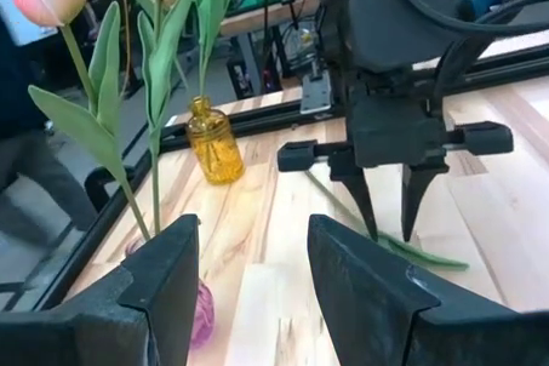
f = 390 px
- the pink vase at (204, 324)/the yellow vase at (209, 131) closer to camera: The pink vase.
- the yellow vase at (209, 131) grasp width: 6.2 cm.
